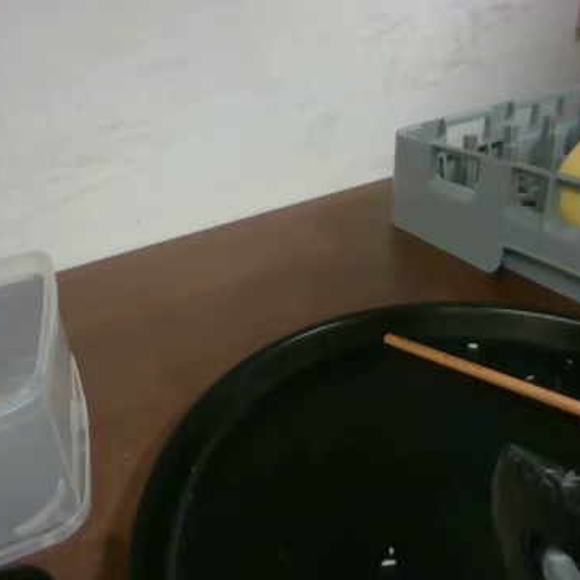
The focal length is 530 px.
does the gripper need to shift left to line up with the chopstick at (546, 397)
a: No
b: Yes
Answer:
a: No
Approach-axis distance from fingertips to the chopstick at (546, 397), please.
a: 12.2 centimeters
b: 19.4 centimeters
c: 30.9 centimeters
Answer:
b: 19.4 centimeters
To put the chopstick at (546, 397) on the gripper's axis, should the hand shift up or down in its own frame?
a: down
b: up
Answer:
a: down
